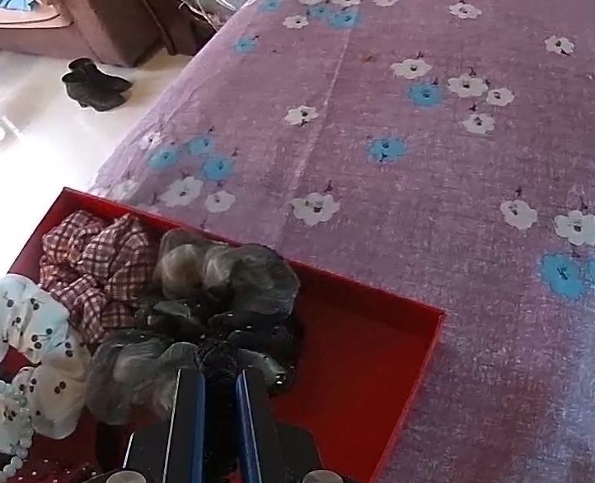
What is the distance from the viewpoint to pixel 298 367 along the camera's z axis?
0.237 meters

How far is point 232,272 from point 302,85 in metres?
0.184

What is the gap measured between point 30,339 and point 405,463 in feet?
0.595

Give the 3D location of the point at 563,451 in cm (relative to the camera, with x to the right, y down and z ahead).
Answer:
(12.2, 9.0, 19.0)

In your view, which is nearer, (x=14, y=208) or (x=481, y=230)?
(x=481, y=230)

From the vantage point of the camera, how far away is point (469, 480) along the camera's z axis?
0.195 meters

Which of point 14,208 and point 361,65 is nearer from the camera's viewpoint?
point 361,65

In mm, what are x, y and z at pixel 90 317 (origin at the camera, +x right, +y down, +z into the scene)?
(-103, 38, 237)

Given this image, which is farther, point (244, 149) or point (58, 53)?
point (58, 53)

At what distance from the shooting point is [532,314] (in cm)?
22.7

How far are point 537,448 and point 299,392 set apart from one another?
0.379 ft

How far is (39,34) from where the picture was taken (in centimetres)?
189.3

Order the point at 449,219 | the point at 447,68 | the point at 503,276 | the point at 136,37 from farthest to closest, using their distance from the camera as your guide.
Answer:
the point at 136,37
the point at 447,68
the point at 449,219
the point at 503,276

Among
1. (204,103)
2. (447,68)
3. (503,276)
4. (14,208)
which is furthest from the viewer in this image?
(14,208)

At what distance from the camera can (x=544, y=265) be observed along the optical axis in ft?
0.782

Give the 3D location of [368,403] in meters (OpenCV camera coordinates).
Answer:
(0.034, 0.073, 0.221)

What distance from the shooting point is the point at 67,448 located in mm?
221

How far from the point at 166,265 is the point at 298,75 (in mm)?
192

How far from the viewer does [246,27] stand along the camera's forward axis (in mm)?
398

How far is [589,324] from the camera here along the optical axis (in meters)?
0.217

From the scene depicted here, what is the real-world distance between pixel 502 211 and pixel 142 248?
19.5cm

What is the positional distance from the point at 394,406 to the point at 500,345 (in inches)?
2.32

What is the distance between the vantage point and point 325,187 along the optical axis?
29.9 centimetres
